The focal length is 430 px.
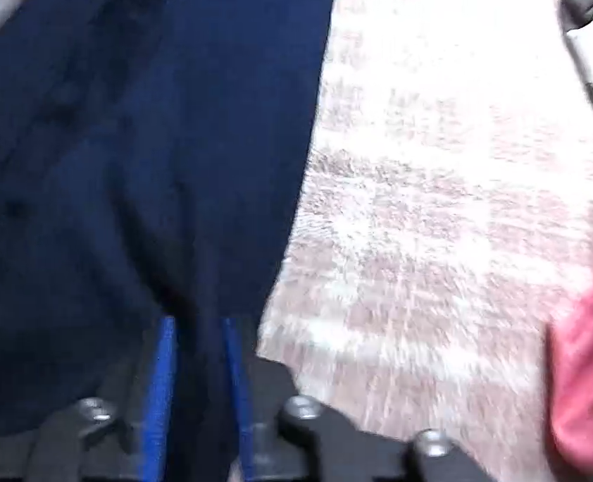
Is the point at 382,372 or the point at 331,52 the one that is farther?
the point at 331,52

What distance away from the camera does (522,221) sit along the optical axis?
0.159m

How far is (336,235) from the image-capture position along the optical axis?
16.7 cm

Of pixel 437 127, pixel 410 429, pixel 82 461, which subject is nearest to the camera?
pixel 82 461

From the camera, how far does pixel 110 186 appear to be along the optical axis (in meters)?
0.171

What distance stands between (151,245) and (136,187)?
2.7 cm

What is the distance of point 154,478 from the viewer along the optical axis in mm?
66

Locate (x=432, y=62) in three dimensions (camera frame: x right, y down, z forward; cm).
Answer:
(7.1, -8.5, 19.6)

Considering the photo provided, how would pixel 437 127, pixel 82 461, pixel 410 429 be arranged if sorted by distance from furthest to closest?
1. pixel 437 127
2. pixel 410 429
3. pixel 82 461

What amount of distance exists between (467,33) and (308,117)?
0.107m

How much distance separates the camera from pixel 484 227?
6.32 inches

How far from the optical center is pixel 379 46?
0.203 metres

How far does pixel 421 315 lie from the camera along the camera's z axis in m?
0.150

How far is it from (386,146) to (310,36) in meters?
0.075

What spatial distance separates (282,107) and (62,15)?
0.579 feet

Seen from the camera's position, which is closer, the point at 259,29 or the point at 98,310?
the point at 98,310

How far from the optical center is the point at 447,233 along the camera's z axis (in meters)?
0.162

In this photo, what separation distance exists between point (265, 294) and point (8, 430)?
11.9 centimetres

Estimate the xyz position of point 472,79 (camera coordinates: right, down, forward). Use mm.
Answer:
(90, -74, 189)

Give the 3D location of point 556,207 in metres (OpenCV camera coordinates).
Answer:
(0.112, -0.011, 0.160)

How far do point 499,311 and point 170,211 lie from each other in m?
0.134

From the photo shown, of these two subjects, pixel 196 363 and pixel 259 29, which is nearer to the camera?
pixel 196 363

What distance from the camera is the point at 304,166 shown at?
0.586 ft
